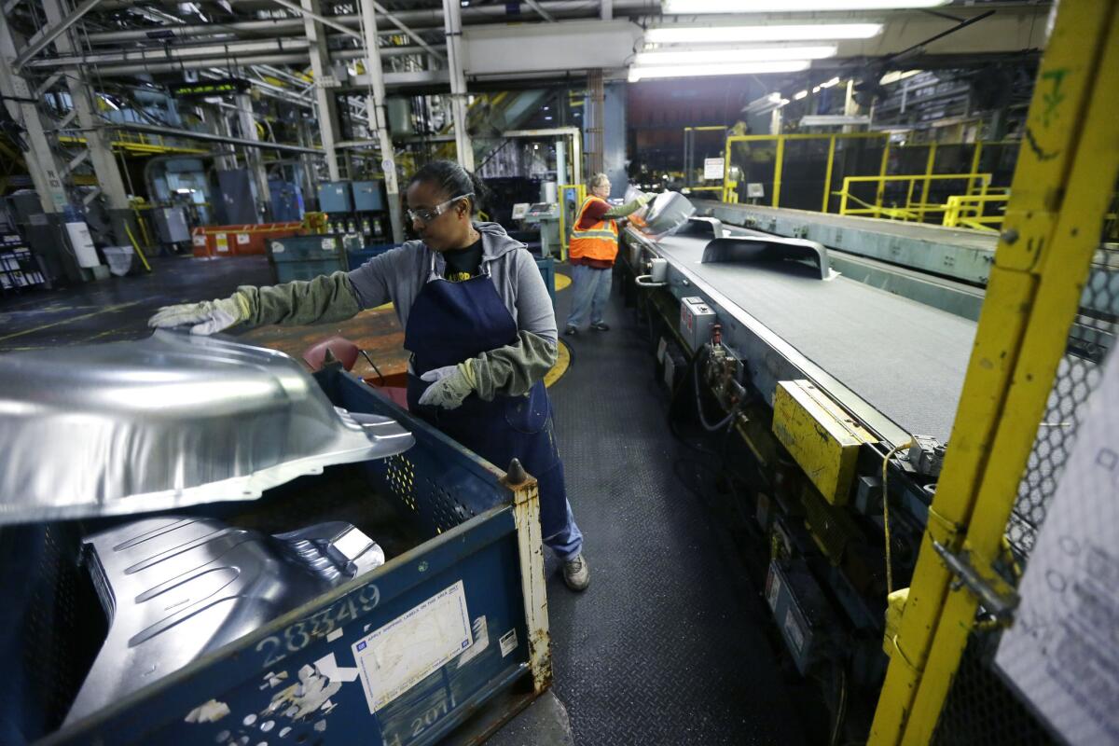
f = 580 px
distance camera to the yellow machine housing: 1.6 m.
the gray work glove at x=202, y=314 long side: 0.3 m.
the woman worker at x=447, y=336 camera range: 2.0 m.
